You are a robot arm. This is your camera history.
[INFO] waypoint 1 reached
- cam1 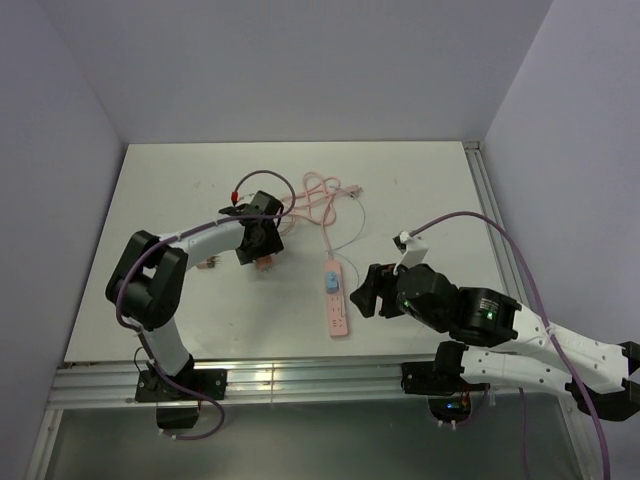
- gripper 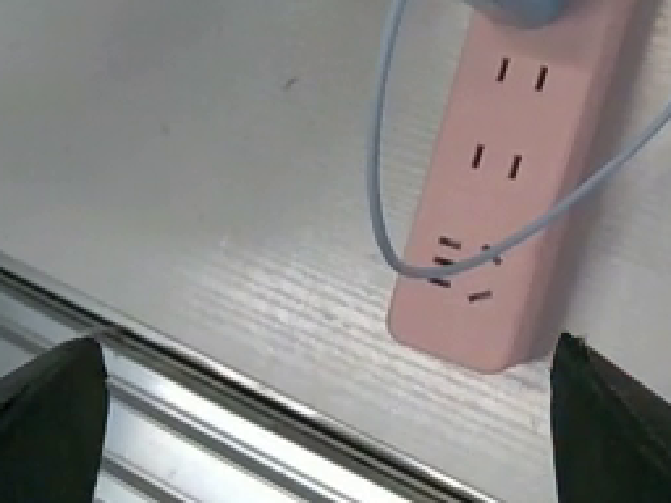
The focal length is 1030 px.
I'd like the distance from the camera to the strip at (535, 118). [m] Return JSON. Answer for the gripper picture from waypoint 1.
{"value_m": 0.314}
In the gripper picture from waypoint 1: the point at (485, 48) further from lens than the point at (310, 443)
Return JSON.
{"value": false}
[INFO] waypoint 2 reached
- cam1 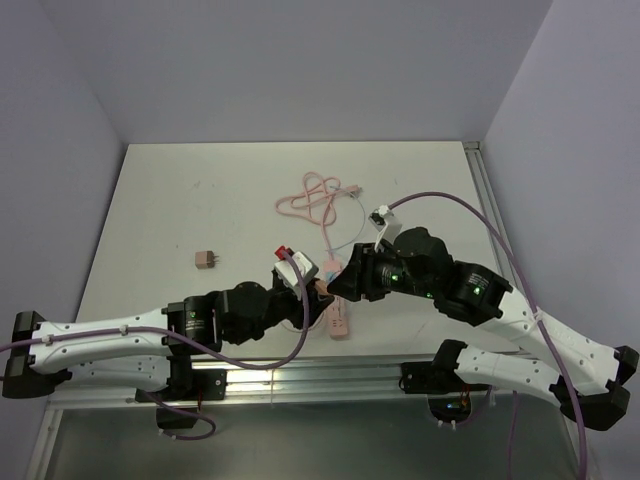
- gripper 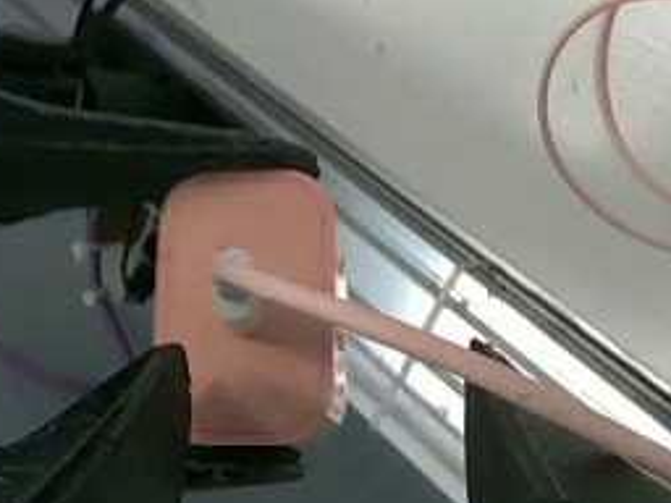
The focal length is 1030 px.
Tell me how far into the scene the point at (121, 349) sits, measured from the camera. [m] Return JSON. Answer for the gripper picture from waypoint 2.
{"value_m": 0.616}
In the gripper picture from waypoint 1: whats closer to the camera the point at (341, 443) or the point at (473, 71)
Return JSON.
{"value": "point at (473, 71)"}
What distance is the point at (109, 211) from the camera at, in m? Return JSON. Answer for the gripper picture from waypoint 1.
{"value_m": 0.425}
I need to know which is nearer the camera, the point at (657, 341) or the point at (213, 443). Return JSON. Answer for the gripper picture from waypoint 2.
{"value": "point at (213, 443)"}
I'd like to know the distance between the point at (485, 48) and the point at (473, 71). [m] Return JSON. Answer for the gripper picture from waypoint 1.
{"value_m": 0.008}
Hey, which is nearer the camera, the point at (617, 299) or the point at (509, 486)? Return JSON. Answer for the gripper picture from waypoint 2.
{"value": "point at (509, 486)"}
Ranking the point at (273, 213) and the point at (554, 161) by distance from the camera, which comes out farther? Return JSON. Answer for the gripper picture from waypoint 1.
{"value": "point at (273, 213)"}
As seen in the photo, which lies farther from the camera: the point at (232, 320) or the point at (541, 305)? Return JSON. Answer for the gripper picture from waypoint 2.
{"value": "point at (541, 305)"}
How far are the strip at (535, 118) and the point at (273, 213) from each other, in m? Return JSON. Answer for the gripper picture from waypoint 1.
{"value_m": 0.116}
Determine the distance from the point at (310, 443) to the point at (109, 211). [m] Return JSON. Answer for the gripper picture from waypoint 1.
{"value_m": 0.130}
